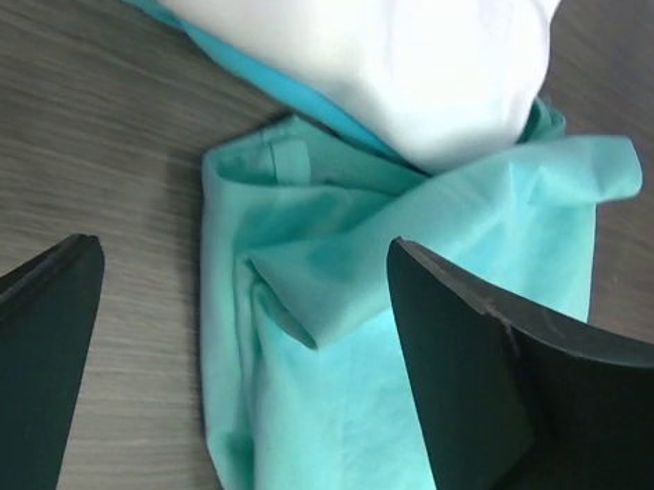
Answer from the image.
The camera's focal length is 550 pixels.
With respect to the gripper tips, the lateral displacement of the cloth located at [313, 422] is 2.5 cm to the right.
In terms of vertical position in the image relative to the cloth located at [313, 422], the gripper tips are further up.
